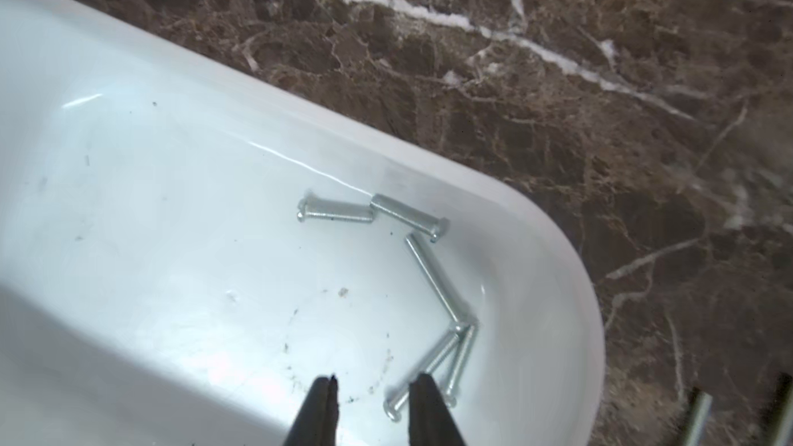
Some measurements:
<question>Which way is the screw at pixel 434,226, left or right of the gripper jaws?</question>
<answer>Right.</answer>
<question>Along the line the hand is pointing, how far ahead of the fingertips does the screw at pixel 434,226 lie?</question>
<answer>3.3 in.</answer>
